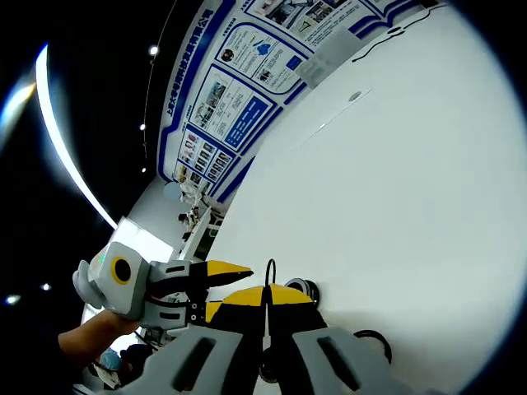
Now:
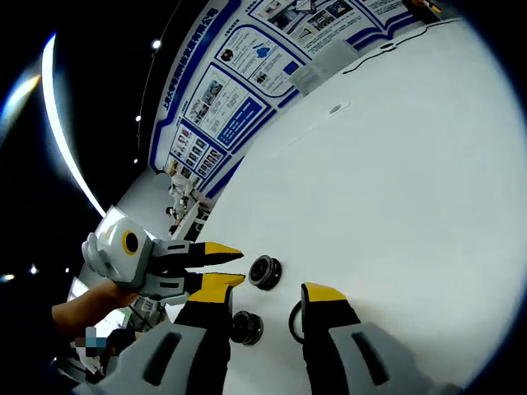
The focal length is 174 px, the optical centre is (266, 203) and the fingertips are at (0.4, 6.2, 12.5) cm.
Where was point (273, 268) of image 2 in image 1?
[309, 296]
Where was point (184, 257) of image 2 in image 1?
[184, 281]
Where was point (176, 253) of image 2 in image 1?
[176, 276]
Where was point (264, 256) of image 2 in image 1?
[296, 279]
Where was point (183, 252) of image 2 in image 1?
[183, 274]
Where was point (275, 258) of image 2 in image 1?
[310, 280]
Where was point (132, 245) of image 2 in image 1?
[124, 274]
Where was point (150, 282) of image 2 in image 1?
[149, 313]
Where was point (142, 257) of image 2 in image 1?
[138, 283]
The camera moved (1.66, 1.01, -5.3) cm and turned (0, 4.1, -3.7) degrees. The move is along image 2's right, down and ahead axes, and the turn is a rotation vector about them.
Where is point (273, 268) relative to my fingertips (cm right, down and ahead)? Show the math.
Same point in image 1: (309, 296)
Lens distortion: too large to triangulate
Depth ≈ 19.3 cm
Right of the camera ≈ 0.7 cm
Down from the camera ≈ 7.5 cm
From the fingertips = (right, down, depth) − fingertips = (0.7, 7.5, 19.3) − (0.4, 6.2, 12.5) = (0.3, 1.3, 6.8) cm
Between the fingers? no
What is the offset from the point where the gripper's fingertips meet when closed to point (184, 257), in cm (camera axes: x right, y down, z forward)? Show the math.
Same point in image 1: (184, 281)
Lens distortion: too large to triangulate
Depth ≈ 20.2 cm
Right of the camera ≈ -10.8 cm
Down from the camera ≈ 7.1 cm
From the fingertips = (right, down, depth) − fingertips = (-10.8, 7.1, 20.2) − (0.4, 6.2, 12.5) = (-11.2, 0.9, 7.7) cm
Between the fingers? no
